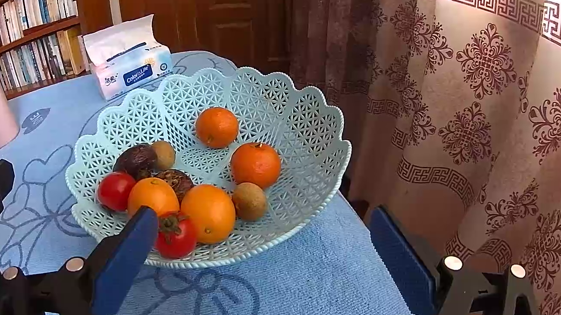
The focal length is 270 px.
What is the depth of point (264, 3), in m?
1.07
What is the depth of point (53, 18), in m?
0.82
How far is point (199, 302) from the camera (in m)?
0.14
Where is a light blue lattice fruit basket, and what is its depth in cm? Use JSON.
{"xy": [294, 121], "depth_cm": 24.4}
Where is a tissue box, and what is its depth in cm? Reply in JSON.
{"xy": [126, 57], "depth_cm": 36.3}
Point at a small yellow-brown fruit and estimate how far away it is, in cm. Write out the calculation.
Pixel: (248, 197)
Edge pixels: (244, 182), (256, 220)
Span in the image = √((256 − 244)² + (220 − 182)²) = 40 px
Real span ≈ 2.7 cm
Depth = focal length × real span / span in the image = 270 × 2.7 / 40 = 18.2 cm
